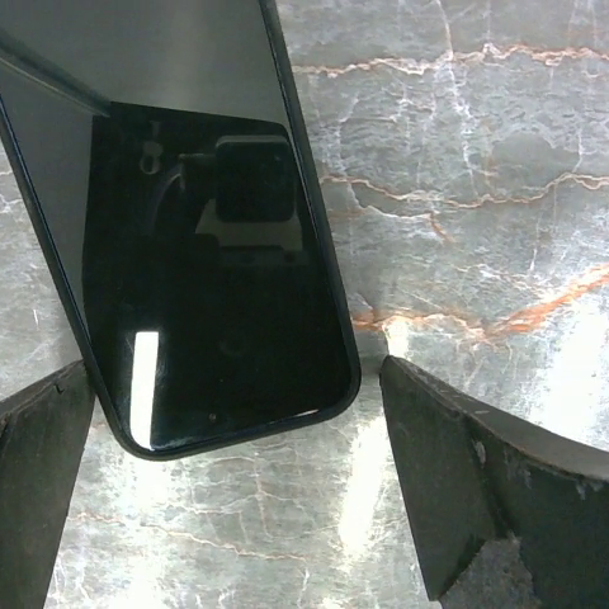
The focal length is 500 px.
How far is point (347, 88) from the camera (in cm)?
13.4
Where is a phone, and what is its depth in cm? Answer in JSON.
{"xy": [150, 121], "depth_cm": 13.0}
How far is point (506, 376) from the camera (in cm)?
15.4
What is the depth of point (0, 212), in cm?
14.2
